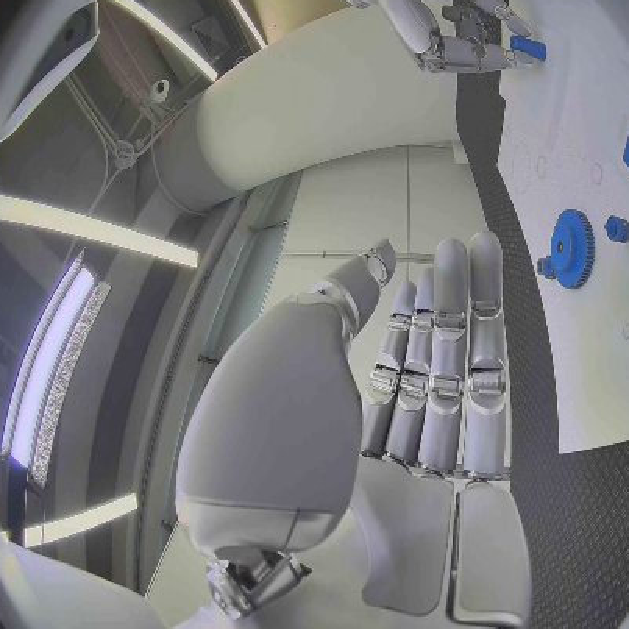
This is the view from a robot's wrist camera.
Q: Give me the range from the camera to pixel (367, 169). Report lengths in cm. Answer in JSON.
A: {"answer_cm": 141.6}
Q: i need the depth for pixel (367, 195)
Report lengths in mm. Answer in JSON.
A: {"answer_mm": 1325}
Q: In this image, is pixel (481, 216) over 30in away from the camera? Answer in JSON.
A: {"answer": true}
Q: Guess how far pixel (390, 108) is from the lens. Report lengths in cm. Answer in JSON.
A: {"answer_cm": 86.1}
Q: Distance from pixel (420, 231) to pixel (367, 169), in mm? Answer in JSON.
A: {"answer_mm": 622}
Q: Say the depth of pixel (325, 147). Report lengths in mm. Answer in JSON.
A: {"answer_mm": 1156}
